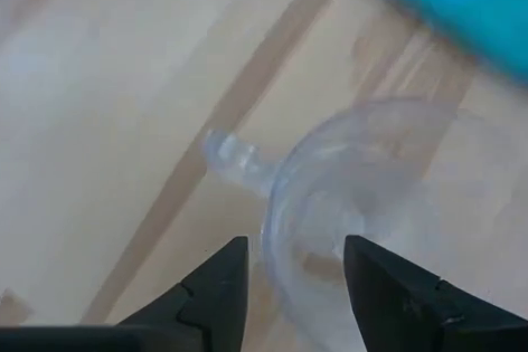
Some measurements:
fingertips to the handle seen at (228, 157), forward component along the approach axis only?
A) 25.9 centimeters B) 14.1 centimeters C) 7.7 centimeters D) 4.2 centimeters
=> C)
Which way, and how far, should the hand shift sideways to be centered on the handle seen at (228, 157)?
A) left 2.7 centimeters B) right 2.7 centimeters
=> A)
